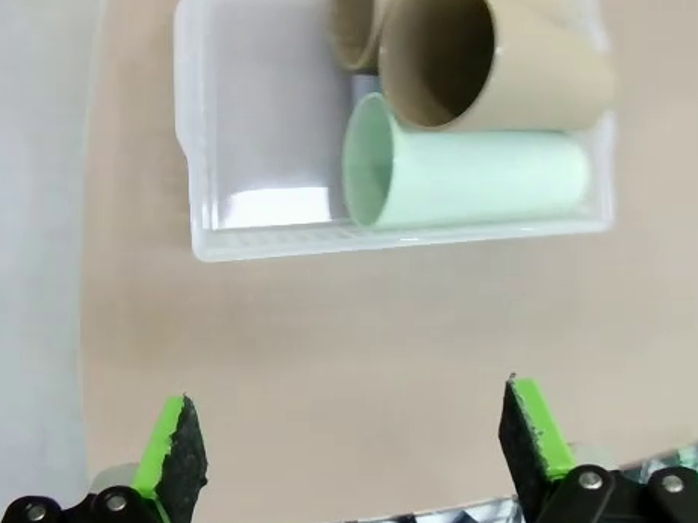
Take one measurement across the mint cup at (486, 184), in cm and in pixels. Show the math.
Physical size ≈ 16.9 cm
Edges: (343, 154), (580, 204)
Size in pixels = √((580 - 343)² + (204 - 154)²) = 242 px
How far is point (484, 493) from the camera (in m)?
0.428
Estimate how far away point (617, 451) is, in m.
0.461
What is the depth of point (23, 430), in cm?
88.0
